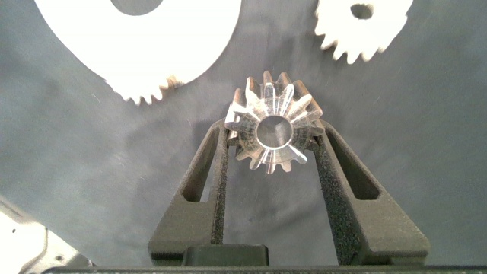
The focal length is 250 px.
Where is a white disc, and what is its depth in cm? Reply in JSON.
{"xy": [149, 50], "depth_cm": 17.0}
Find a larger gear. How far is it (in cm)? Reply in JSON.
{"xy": [275, 110], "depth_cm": 9.9}
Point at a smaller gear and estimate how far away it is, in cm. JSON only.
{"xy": [361, 25], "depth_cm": 14.9}
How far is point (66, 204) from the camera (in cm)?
22.7
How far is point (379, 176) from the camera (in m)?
0.196
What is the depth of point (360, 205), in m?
0.073
